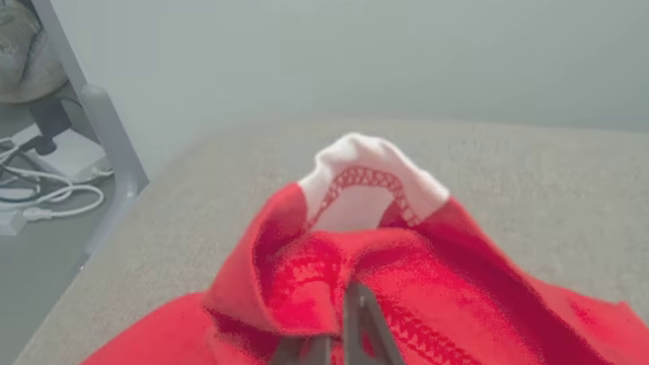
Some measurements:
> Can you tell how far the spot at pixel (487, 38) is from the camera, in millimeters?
530 millimeters
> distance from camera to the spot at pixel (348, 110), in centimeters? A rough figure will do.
62 centimeters
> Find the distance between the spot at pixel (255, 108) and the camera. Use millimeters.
644 millimeters
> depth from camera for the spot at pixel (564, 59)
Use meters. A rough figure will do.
0.52 meters
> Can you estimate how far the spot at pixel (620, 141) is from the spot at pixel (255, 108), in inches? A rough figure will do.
18 inches
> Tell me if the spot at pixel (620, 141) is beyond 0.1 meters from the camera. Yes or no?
yes
